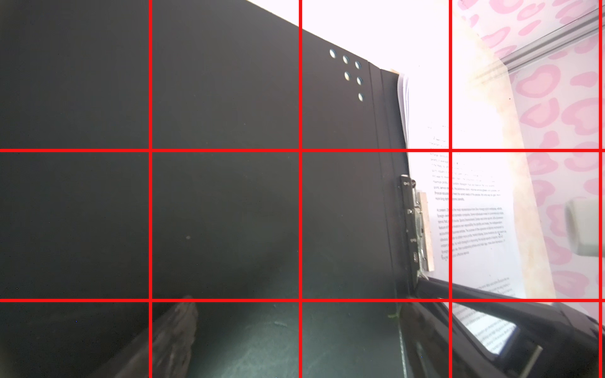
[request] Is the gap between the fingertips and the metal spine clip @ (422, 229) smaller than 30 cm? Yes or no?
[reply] Yes
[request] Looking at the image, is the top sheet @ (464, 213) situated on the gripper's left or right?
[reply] Looks like right.
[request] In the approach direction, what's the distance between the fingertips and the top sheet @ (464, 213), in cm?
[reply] Something like 15.6 cm.
